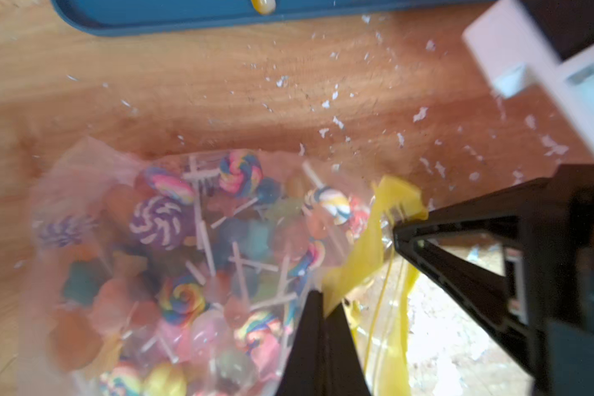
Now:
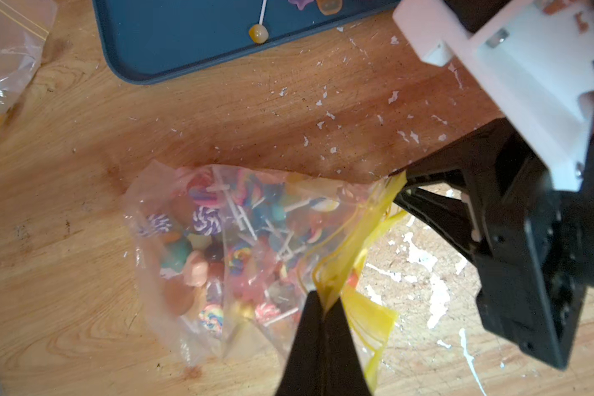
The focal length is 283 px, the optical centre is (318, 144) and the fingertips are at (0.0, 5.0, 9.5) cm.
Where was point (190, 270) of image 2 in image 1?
[102, 306]
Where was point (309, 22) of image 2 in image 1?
[330, 1]
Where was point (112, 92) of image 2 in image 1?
[50, 37]
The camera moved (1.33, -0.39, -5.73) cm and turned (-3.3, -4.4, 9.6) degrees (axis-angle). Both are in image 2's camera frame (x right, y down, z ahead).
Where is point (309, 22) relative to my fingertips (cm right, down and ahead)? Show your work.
Same point in image 1: (330, 1)
Lens distortion: small
Corrected for the turn = (330, 1) rotated by (3.3, 4.4, -9.6) degrees = (326, -22)
Shift in y = -22 - 22 = -44 px
Pixels from centre = -22 - 144 = -166 px
Depth = (focal length * move down - pixels from centre * move ahead) / shift = (283 * (-0.39) - (-166) * (-5.73)) / (-44) = (-110.37 - 951.18) / (-44) = -1061.55 / (-44) = 24.1 cm
Right of the camera ≈ -0.8 cm
Down from the camera ≈ -9.7 cm
From the fingertips = (right, down, depth) - fingertips = (-0.8, -9.7, 24.1) - (0.0, 5.0, 9.5) = (-0.8, -14.7, 14.6) cm
If I closed now, would that point be between the fingertips? no
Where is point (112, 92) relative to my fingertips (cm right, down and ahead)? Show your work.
Same point in image 1: (50, 37)
Lens distortion: small
Corrected for the turn = (50, 37) rotated by (3.3, 4.4, -9.6) degrees = (70, 69)
Shift in x = 70 - 112 = -42 px
Pixels from centre = 70 - 318 = -248 px
Depth = (focal length * move right - pixels from centre * move ahead) / shift = (283 * 1.33 - (-248) * (-5.73)) / (-42) = (376.39 - 1421.04) / (-42) = -1044.65 / (-42) = 24.9 cm
Right of the camera ≈ -18.3 cm
Down from the camera ≈ -4.3 cm
From the fingertips = (right, down, depth) - fingertips = (-18.3, -4.3, 24.9) - (0.0, 5.0, 9.5) = (-18.3, -9.3, 15.4) cm
If I closed now, would that point be between the fingertips? no
